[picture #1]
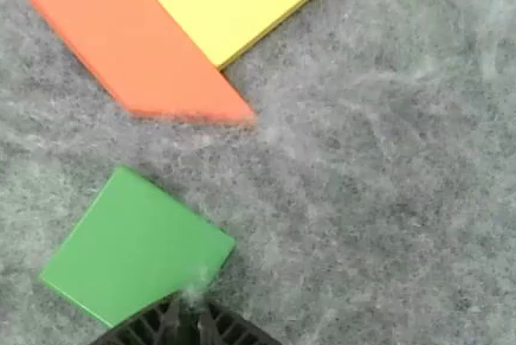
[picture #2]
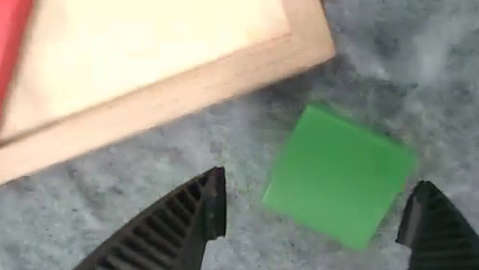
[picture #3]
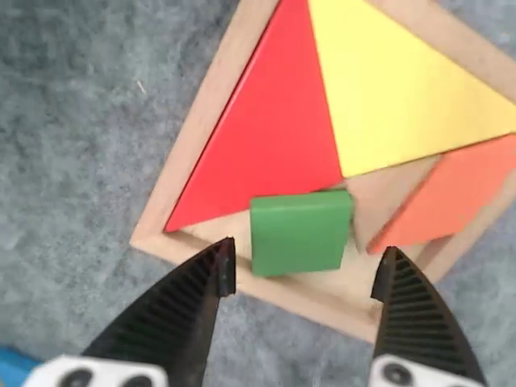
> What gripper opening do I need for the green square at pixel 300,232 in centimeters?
Approximately 3.7 centimeters.
